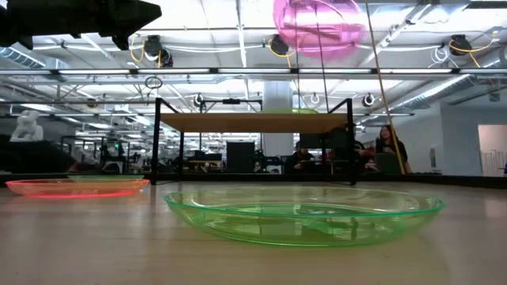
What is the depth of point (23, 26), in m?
0.385
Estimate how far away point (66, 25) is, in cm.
39.2
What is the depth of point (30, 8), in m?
0.376
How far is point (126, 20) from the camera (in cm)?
41.0
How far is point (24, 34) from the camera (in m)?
0.393
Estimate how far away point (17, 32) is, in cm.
37.8
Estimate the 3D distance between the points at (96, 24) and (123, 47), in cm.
9.2
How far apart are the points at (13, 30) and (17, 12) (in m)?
0.027
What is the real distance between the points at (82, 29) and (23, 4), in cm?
7.5
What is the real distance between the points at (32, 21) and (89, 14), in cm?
8.2
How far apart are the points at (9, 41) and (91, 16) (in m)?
0.149
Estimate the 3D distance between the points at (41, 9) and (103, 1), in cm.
9.0
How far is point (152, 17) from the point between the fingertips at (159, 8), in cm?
1.9
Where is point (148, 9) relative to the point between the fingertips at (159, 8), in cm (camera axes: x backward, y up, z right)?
1.6, -1.1, -1.2
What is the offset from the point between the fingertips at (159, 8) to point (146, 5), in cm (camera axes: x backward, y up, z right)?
1.7, -0.4, -1.5
